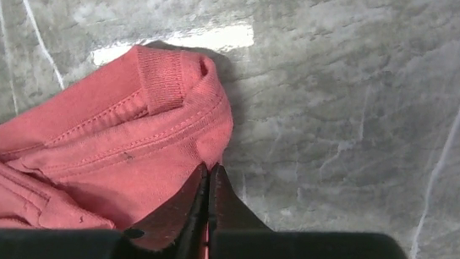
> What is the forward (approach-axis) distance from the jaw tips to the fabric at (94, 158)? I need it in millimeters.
9 mm
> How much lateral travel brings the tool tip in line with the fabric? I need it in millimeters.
left: 56 mm
